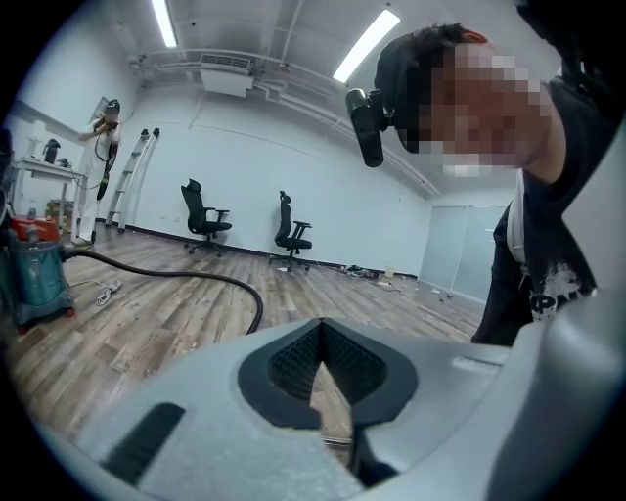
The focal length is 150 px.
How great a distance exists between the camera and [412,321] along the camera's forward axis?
1166mm

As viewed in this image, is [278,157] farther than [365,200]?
No

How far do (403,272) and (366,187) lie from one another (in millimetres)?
2671

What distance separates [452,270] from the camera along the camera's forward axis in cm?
310.9

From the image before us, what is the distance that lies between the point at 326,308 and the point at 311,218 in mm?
1961

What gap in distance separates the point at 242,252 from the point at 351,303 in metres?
2.043

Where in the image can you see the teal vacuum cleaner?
(34,279)

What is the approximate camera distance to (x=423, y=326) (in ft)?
3.540

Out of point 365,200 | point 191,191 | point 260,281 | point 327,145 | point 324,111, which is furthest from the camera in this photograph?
point 365,200

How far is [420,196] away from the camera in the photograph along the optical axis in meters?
3.848

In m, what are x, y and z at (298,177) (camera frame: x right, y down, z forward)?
(-0.342, -1.289, 2.620)

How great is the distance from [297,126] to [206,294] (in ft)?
10.335

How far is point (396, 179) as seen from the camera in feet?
11.319

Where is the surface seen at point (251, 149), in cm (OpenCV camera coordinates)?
(-117.0, -174.1, 224.6)

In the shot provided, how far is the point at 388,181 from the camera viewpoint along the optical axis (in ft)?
11.020

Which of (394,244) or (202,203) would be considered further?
(394,244)

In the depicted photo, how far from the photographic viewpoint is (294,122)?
2405 mm

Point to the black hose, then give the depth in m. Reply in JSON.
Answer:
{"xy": [187, 274], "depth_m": 1.039}

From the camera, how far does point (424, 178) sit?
3138 millimetres
